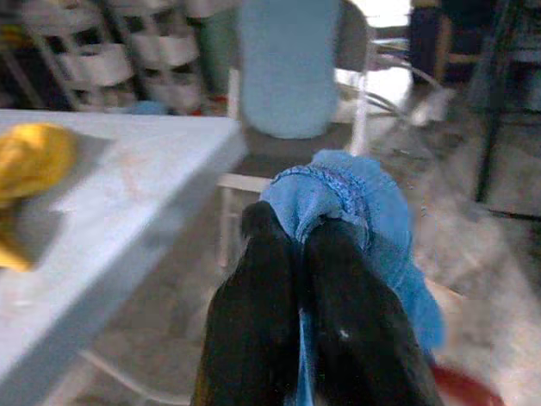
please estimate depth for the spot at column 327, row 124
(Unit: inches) I'd estimate 37.1 inches.
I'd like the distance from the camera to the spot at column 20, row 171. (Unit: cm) 36.7 centimeters from the camera.
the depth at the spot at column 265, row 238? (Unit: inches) Roughly 3.0 inches.
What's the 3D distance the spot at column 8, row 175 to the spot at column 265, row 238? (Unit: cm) It's about 38.7 centimeters.
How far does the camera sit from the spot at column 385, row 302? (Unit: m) Roughly 0.063 meters from the viewpoint.
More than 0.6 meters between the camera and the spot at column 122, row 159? No
